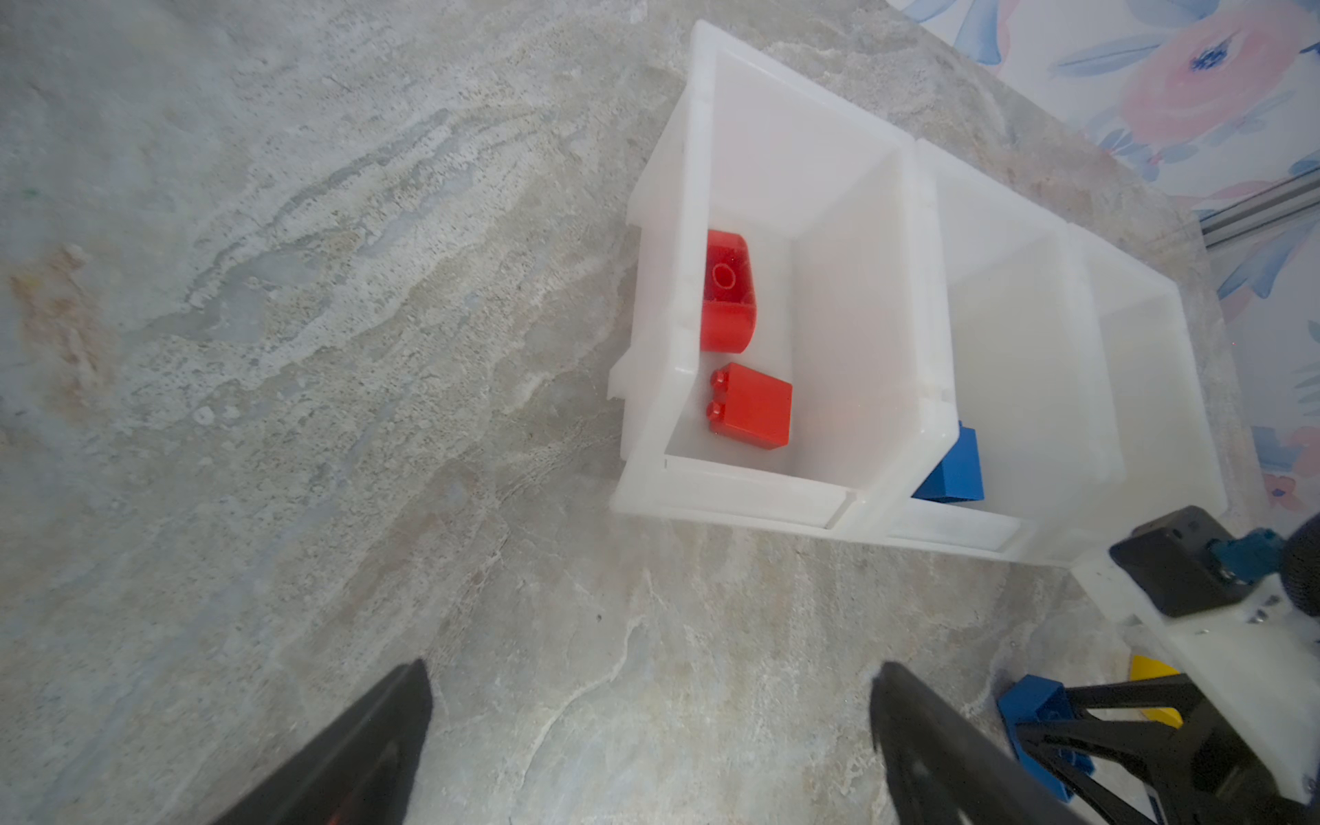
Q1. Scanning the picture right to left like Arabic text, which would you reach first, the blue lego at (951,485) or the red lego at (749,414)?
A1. the blue lego

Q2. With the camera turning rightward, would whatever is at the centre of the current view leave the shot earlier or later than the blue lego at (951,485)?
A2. earlier

